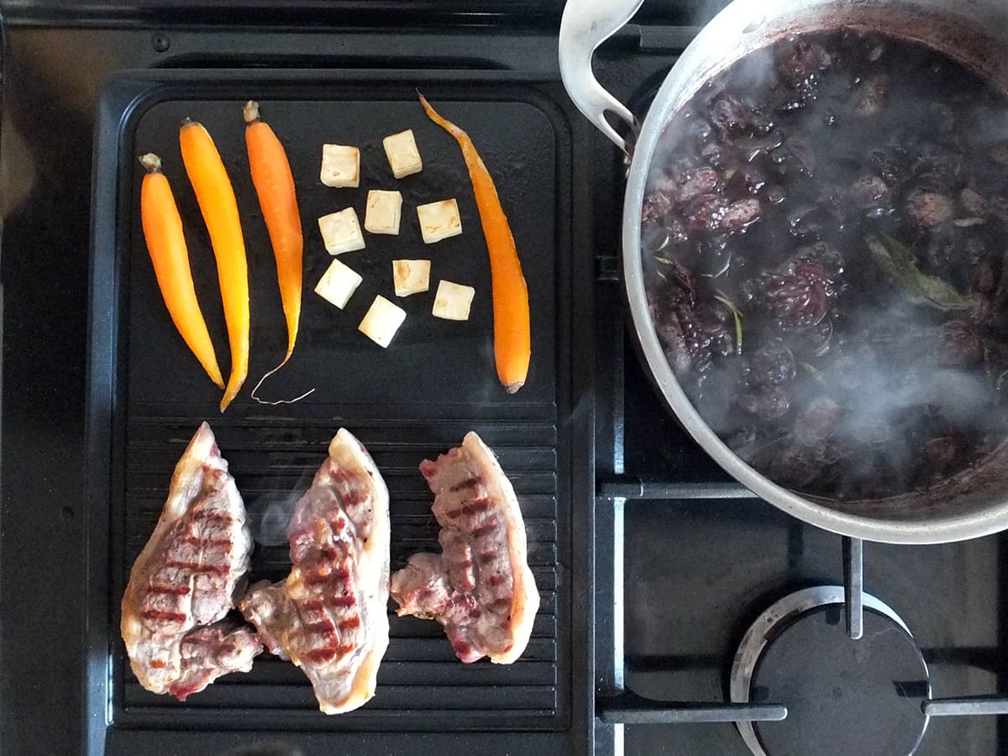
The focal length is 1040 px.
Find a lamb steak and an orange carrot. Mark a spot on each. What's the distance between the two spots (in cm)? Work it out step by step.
Lamb steak: pixel (333, 581), depth: about 53.0 cm
Orange carrot: pixel (276, 223), depth: about 56.1 cm
Offset in the image plane: about 19.0 cm
Depth offset = 56.1 - 53.0 = 3.1 cm
Distance = sqrt(offset in the image plane^2 + depth offset^2) = sqrt(19.0^2 + 3.1^2) = 19.3 cm
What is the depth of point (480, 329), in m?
0.565
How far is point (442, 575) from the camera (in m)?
0.542
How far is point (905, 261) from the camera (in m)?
0.510
